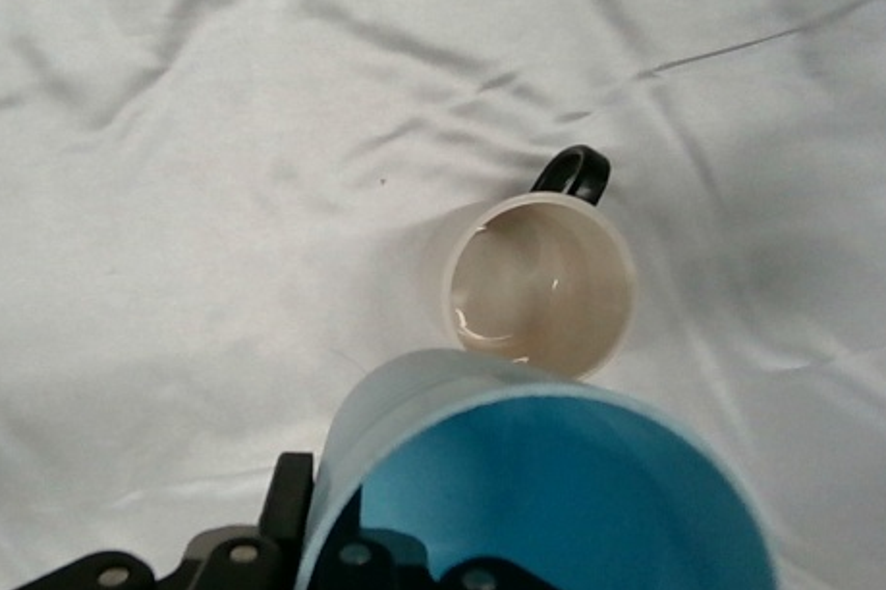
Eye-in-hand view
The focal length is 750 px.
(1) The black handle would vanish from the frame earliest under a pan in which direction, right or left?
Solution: left
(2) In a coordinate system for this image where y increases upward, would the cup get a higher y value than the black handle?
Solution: no
